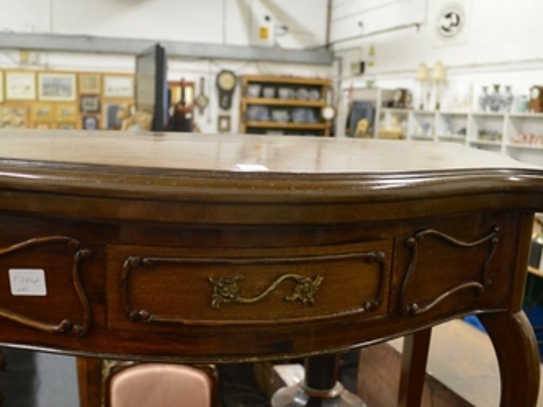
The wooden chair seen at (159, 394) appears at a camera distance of 399 centimetres.
